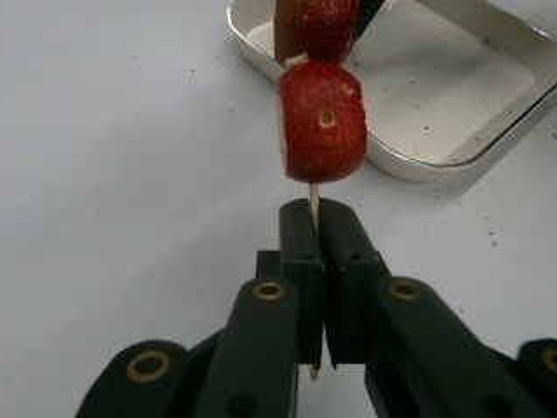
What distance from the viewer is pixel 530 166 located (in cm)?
18.4

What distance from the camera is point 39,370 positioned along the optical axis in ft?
0.374

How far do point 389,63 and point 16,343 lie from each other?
0.702ft

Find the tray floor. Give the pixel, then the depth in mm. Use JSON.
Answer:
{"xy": [462, 87], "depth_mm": 209}

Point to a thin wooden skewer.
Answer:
(314, 202)

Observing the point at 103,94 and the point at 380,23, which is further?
the point at 380,23

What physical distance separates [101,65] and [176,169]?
0.266ft

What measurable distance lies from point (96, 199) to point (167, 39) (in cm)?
11.0

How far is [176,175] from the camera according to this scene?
0.523 feet

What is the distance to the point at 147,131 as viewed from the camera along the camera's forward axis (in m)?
0.171

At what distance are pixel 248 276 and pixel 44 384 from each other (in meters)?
0.071

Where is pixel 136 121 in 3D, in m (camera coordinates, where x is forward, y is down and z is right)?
(0.174, -0.041, -0.066)

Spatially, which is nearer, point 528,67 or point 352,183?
point 352,183

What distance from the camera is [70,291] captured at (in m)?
0.128

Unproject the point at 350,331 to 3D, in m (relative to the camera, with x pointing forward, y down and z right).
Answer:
(0.077, 0.025, 0.015)

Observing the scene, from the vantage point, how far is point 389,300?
6.7cm

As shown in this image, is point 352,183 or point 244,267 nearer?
point 244,267

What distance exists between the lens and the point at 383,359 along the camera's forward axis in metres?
0.069

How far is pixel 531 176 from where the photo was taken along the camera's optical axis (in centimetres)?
18.1
